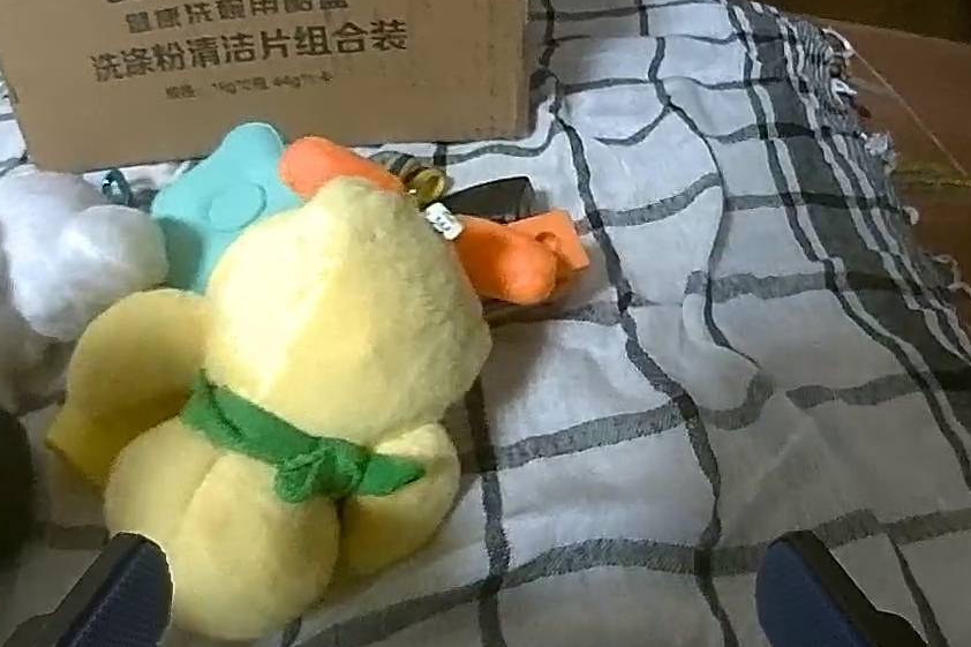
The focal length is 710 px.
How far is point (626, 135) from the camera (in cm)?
29.4
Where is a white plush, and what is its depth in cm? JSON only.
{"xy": [27, 270], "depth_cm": 19.4}
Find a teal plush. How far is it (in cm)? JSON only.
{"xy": [223, 207], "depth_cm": 22.0}
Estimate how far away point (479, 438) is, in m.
0.199
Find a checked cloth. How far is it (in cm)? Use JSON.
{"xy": [684, 466], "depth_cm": 18.7}
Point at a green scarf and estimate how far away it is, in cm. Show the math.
Position in the image: (314, 465)
Endpoints: (181, 411), (384, 495)
Apparent span = sqrt((384 - 181)**2 + (495 - 411)**2) = 220 px
True span ~ 5.1 cm
Depth = focal length * true span / apparent span = 710 * 5.1 / 220 = 16.5 cm
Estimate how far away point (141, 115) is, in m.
0.275
